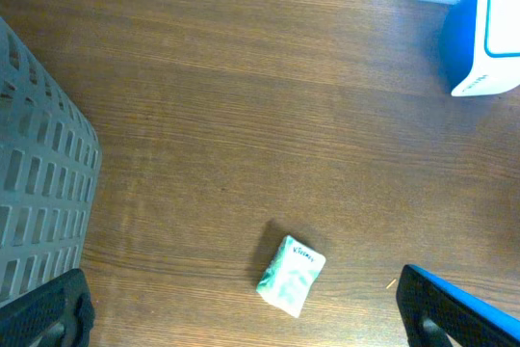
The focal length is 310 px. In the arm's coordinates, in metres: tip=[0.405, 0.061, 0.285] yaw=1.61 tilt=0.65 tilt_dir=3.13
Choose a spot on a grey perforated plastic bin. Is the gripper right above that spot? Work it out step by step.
Grey perforated plastic bin: at (18, 149)
Spot straight below the gripper: (234, 247)
Gap right in the image ≈ -0.151 m
Gap up in the image ≈ 0.070 m
Image right, in the arm's axes = (cos(yaw), sin(yaw)) = (cos(1.61), sin(1.61)) = (-0.039, 0.999)
Image up, in the arm's axes = (-sin(yaw), cos(yaw)) = (-0.999, -0.039)
Move = gap right × image right + gap up × image up = -0.151 × (-0.039, 0.999) + 0.070 × (-0.999, -0.039) = (-0.064, -0.154) m
Target = tip + move = (0.405, 0.061) + (-0.064, -0.154) = (0.341, -0.093) m
Distance to move = √((-0.064)² + (-0.154)²) = 0.167 m
Lined up (within 0.02 m)? 0.167 ≥ 0.02, so no
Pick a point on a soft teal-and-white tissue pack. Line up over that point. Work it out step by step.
Soft teal-and-white tissue pack: at (293, 271)
Spot straight below the gripper: (234, 247)
Gap right in the image ≈ 0.067 m
Gap up in the image ≈ -0.025 m
Image right, in the arm's axes = (cos(yaw), sin(yaw)) = (cos(1.61), sin(1.61)) = (-0.039, 0.999)
Image up, in the arm's axes = (-sin(yaw), cos(yaw)) = (-0.999, -0.039)
Move = gap right × image right + gap up × image up = 0.067 × (-0.039, 0.999) + (-0.025) × (-0.999, -0.039) = (0.022, 0.068) m
Target = tip + move = (0.405, 0.061) + (0.022, 0.068) = (0.427, 0.129) m
Distance to move = √(0.022² + 0.068²) = 0.071 m
Lined up already (within 0.02 m)? 0.071 ≥ 0.02, so no
